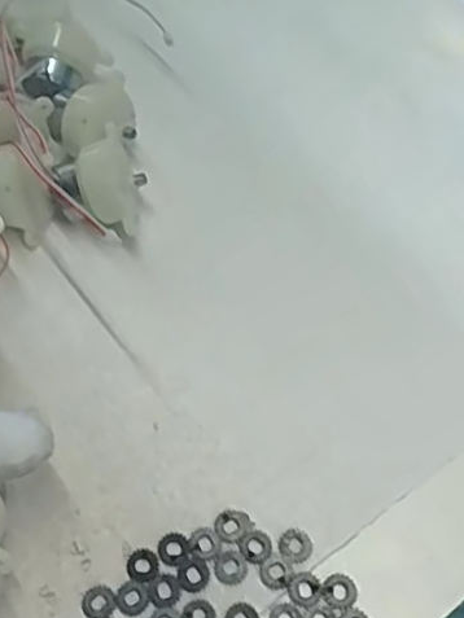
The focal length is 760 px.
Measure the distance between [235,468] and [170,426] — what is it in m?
0.027

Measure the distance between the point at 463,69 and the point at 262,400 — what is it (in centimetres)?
18.1

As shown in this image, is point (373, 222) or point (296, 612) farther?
point (373, 222)

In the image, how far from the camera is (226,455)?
10.37 inches

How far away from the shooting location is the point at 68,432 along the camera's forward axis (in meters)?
0.265

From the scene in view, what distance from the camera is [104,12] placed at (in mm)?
340

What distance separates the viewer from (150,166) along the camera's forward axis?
31.7 cm

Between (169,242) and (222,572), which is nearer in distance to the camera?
(222,572)

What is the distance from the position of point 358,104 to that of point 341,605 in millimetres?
205

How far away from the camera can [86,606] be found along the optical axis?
23.8cm

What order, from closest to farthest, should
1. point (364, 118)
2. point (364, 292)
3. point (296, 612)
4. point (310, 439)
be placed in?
1. point (296, 612)
2. point (310, 439)
3. point (364, 292)
4. point (364, 118)

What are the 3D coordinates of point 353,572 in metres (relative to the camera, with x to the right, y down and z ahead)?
(0.038, 0.084, 0.245)

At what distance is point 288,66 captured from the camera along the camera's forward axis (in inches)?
13.53

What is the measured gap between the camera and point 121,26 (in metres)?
0.344

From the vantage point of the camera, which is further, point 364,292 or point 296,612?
point 364,292

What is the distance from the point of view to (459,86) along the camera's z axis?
0.340 meters

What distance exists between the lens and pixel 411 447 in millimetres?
266

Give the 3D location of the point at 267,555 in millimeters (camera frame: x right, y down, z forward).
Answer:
(11, 79, 247)

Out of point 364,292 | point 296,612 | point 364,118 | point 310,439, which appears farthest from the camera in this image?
point 364,118

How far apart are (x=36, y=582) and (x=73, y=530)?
20 millimetres

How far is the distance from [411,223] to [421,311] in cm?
4.0

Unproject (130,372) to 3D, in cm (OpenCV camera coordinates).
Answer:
(-3.7, 2.3, 27.8)

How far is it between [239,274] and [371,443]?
0.265 ft
